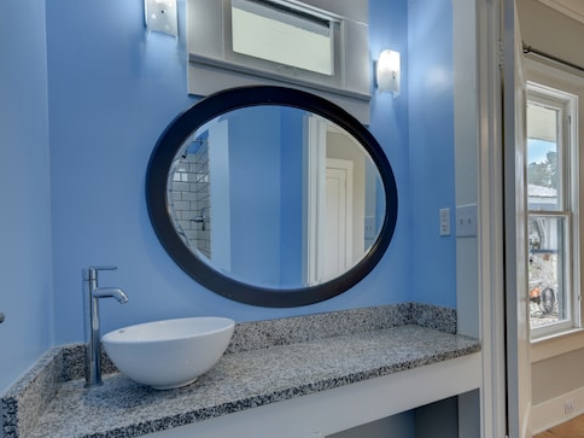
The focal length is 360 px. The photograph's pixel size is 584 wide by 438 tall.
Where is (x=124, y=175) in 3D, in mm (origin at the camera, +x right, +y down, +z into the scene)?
(-554, -143, 1250)

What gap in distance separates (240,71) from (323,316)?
1033 mm

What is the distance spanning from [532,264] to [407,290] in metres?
1.05

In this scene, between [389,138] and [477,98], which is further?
[389,138]

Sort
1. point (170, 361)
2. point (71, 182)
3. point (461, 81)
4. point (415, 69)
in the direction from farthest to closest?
point (415, 69) > point (461, 81) > point (71, 182) > point (170, 361)

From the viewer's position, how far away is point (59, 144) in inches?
46.4

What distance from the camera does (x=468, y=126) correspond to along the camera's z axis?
53.8 inches

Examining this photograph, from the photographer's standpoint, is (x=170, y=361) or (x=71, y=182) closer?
(x=170, y=361)

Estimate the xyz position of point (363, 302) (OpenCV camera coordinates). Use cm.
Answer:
(33, 38, 158)

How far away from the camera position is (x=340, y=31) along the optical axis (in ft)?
5.24

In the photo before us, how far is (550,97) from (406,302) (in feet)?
5.29

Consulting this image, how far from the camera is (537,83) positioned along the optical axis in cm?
196

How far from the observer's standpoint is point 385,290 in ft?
5.34

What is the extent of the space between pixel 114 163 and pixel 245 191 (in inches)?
17.6

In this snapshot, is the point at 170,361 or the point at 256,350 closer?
the point at 170,361

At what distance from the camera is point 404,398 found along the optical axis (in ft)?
3.79

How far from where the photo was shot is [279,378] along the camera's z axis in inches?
40.7

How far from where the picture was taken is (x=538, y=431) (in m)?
1.90

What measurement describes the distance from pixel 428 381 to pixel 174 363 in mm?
853

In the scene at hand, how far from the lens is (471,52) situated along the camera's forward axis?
1.36 m

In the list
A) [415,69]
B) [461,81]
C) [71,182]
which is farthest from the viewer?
[415,69]

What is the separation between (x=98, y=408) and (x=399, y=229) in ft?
4.34

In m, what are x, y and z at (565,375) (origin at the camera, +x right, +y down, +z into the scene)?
(1.66, 0.95, 2.00)
